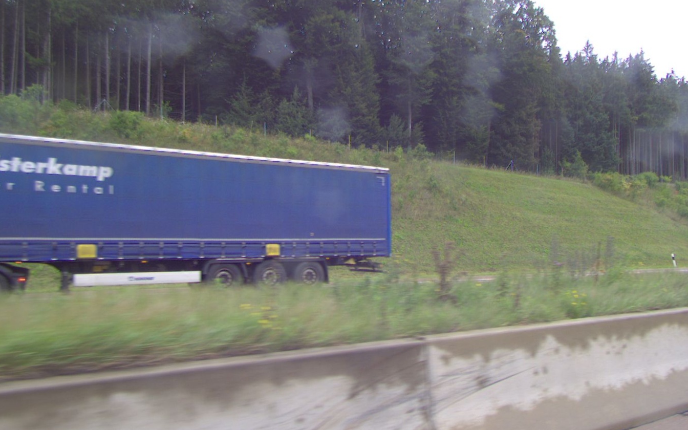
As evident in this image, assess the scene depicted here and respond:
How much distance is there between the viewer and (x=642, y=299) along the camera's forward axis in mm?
4909

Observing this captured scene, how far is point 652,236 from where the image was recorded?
51166mm

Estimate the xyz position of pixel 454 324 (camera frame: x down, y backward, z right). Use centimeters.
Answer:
(76, -363, 80)

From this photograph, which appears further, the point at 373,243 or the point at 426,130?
the point at 426,130

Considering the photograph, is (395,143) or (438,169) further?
(395,143)

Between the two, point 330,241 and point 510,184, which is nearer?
point 330,241

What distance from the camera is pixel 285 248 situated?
50.1 ft

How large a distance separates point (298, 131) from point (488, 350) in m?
55.5

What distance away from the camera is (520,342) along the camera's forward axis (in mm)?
3713

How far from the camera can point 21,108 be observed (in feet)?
108

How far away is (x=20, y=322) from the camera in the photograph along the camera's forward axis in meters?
2.96

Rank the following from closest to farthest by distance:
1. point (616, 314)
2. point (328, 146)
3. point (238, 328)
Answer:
point (238, 328)
point (616, 314)
point (328, 146)

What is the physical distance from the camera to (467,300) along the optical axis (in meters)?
4.39

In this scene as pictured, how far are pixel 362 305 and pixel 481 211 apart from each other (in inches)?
1681

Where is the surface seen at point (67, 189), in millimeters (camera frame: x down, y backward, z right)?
(-606, -12422, -6776)

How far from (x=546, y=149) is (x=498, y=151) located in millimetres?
12149

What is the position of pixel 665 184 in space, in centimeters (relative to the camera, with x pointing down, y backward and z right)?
(-417, -7058, 4503)

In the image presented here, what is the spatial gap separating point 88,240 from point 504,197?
44.9m

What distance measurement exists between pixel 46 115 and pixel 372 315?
3988 cm

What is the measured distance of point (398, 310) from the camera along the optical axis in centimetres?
377

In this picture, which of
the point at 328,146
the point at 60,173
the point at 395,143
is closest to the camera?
the point at 60,173

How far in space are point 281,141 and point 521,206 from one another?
24.2 metres

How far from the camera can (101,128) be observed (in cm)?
3969
